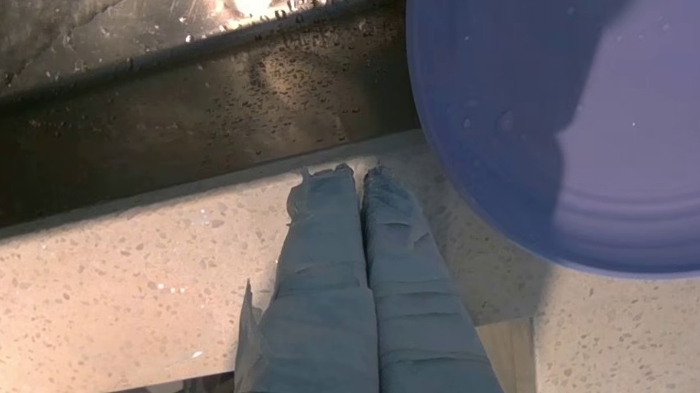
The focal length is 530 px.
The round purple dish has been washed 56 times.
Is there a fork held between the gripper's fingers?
No, there is no fork between the gripper's fingers.
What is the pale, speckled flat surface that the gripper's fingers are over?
It is a countertop.
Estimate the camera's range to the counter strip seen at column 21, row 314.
0.236 metres
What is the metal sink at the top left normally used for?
It is normally used for washing things such as dishes.
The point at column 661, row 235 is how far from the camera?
0.211 metres
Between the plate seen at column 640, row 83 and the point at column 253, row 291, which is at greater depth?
The point at column 253, row 291
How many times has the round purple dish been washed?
56 times
